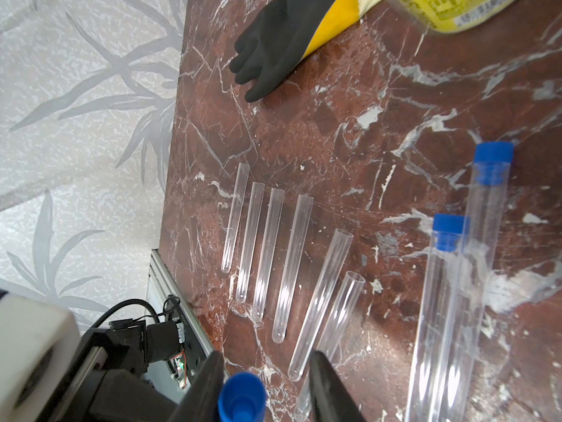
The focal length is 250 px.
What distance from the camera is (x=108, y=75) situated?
558 millimetres

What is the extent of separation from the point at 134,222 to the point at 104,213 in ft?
0.24

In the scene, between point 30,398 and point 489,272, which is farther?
point 489,272

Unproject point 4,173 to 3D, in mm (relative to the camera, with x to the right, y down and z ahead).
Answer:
(-581, -74, 490)

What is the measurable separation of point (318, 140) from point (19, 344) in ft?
0.77

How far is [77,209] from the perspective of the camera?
58.2cm

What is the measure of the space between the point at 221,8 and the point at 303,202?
1.264 ft

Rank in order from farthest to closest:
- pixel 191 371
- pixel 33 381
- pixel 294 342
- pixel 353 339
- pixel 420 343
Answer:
pixel 191 371 > pixel 294 342 > pixel 353 339 > pixel 420 343 > pixel 33 381

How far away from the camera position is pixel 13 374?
0.06m

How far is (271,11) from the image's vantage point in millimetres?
283

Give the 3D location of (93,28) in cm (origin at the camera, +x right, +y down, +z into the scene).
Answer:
(-40.7, -36.7, 52.5)

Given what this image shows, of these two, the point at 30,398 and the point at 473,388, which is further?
the point at 473,388

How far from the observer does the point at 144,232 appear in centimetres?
68.5

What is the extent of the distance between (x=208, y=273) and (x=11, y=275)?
1.678 feet

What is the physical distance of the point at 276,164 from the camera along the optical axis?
0.30m

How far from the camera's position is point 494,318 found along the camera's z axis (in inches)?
5.75

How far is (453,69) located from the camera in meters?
0.17

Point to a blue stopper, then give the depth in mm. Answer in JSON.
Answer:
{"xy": [242, 395], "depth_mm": 82}
